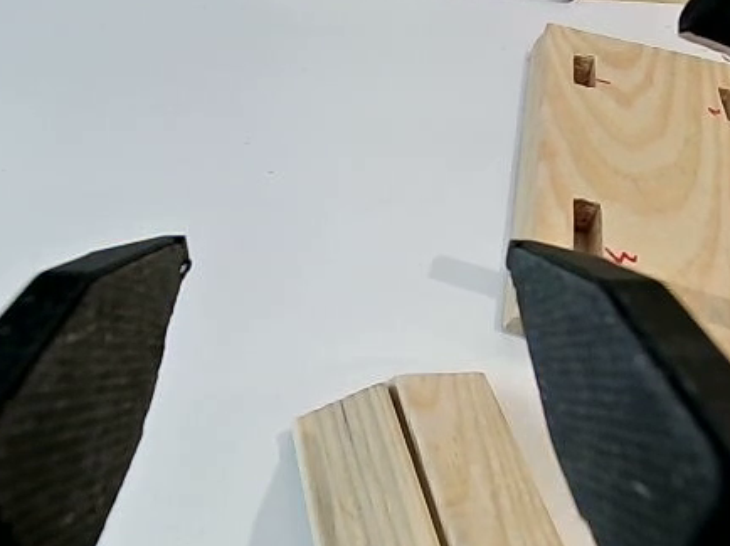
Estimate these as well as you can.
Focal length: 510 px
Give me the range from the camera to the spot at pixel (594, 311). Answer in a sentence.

The camera's distance to the spot at pixel (594, 311) comes out to 70 millimetres.

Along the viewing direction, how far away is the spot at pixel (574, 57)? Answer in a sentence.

Looking through the camera, the spot at pixel (574, 57) is about 322 millimetres away.

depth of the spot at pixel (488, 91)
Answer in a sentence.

The camera's distance to the spot at pixel (488, 91) comes out to 330 millimetres.

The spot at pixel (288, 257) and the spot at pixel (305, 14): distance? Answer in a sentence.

The Euclidean distance from the spot at pixel (288, 257) to the spot at pixel (305, 14) measures 222 millimetres.

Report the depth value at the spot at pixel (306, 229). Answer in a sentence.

In camera coordinates, the spot at pixel (306, 229) has a depth of 248 millimetres.

